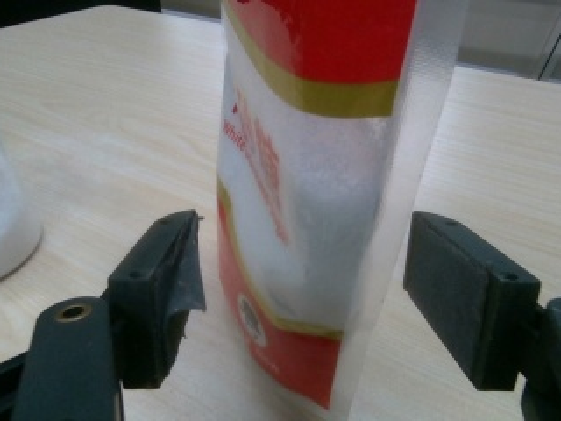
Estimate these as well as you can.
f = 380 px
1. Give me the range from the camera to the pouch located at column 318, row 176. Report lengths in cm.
Roughly 8.1 cm.
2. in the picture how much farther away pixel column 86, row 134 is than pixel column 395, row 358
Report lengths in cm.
Roughly 15.4 cm.
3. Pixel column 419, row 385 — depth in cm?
Roughly 16.9 cm.
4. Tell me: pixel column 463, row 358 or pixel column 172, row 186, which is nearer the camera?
Pixel column 463, row 358.
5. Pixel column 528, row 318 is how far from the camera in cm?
Roughly 7.0 cm.
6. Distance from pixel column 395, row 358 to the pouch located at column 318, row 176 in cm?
Roughly 13.2 cm.
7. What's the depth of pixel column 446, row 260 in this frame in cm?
Roughly 8.6 cm.
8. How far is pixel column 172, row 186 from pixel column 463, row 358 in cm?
Roughly 23.1 cm.
